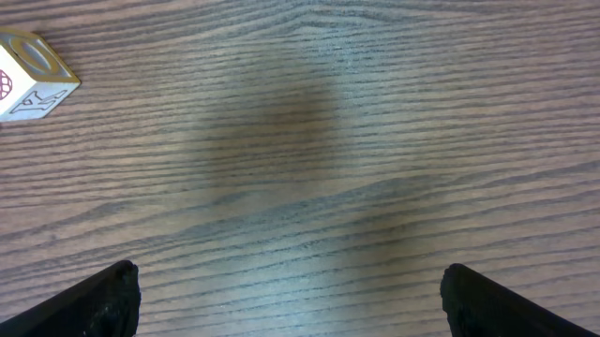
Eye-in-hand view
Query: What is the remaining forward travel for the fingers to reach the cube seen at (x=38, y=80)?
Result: around 0.062 meters
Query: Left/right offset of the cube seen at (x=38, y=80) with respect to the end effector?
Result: left by 0.113 meters
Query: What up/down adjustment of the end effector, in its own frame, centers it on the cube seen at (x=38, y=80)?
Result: up by 0.051 meters
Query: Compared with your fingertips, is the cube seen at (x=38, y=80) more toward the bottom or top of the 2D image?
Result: top
